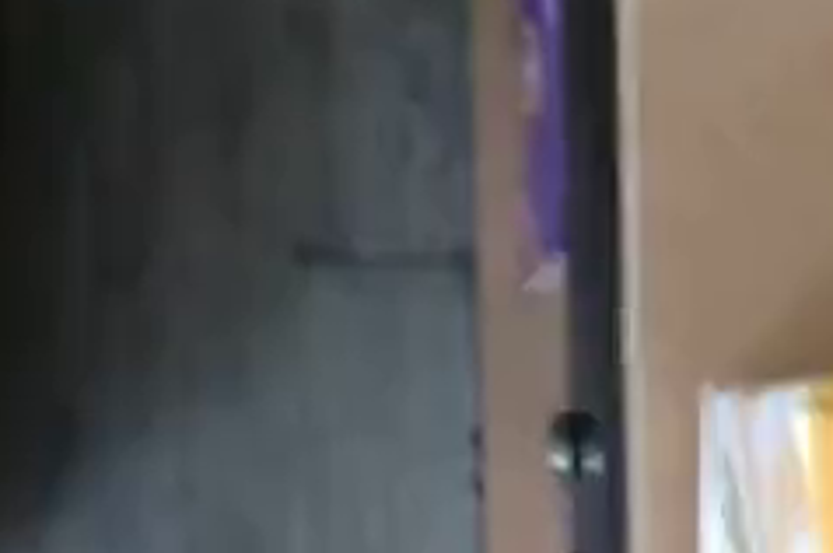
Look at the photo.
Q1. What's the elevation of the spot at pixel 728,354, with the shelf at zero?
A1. It's 0.0 cm up.

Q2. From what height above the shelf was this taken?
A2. It's 25.4 cm up.

